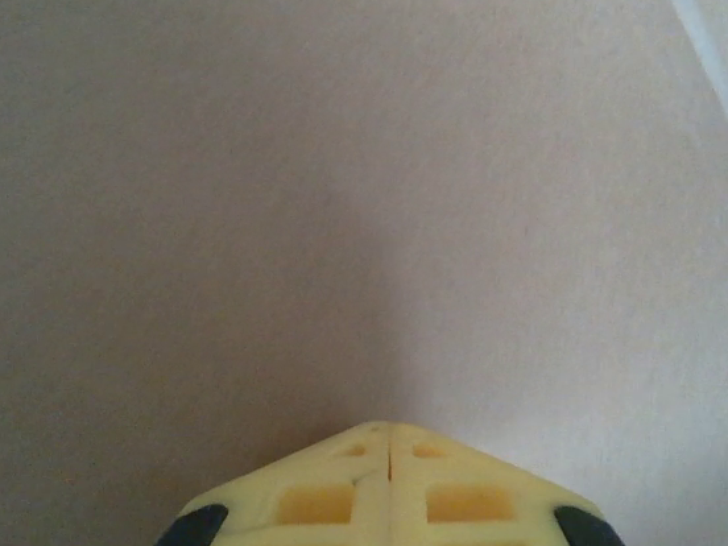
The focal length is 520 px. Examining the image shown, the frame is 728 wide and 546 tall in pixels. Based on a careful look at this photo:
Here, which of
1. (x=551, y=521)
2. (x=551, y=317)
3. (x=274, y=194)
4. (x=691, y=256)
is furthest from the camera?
(x=691, y=256)

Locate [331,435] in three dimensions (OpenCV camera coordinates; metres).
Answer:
(-0.006, 0.031, 0.100)

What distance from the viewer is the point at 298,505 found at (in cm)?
7.4

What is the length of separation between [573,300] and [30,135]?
11.5cm

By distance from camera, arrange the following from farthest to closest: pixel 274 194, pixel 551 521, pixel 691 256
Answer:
pixel 691 256, pixel 274 194, pixel 551 521

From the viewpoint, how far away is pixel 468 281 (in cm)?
11.3

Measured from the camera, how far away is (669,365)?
141mm

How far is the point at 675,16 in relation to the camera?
5.50 inches

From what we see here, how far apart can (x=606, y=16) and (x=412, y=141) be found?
0.068m

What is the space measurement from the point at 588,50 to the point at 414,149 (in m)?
0.058

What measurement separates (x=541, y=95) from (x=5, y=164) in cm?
10.7

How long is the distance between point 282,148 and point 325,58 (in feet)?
0.064

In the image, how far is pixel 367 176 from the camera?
4.02 inches

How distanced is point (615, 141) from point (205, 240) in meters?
0.104

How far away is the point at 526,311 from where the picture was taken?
0.120 metres

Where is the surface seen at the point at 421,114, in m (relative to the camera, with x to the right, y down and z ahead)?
(0.012, -0.033, 0.107)

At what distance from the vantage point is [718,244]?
149 mm

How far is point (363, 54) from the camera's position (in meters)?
0.101

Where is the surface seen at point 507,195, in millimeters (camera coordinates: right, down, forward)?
(32, -17, 116)

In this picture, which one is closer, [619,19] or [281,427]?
[281,427]

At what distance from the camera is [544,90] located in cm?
12.0

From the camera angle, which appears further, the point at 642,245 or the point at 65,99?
the point at 642,245

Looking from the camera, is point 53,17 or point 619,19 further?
point 619,19
